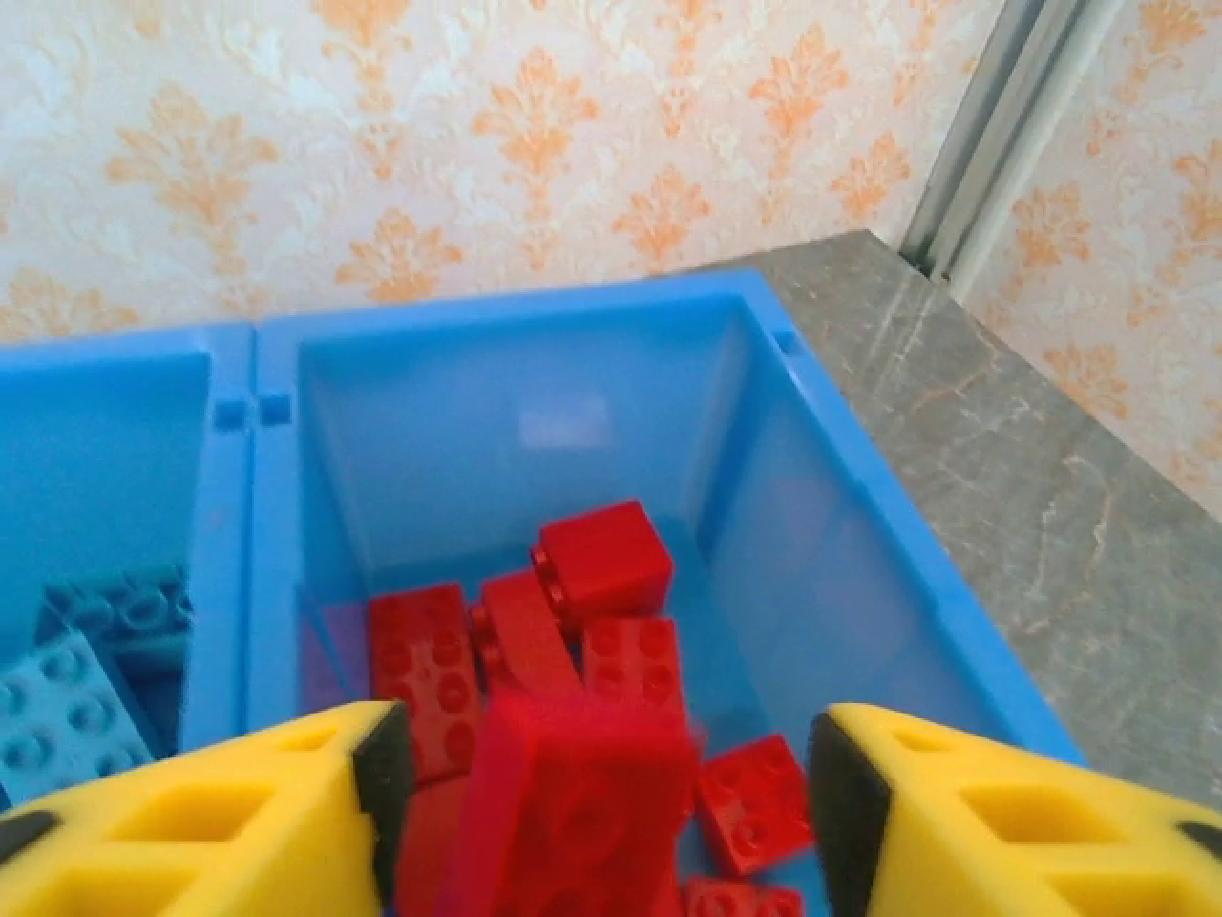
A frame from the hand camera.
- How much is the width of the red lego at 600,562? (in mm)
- 42mm
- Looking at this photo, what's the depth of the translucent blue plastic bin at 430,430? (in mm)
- 234mm
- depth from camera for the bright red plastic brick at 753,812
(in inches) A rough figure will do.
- 9in
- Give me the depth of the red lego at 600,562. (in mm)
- 255mm
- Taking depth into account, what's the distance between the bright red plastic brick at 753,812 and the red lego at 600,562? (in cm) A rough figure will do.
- 9cm
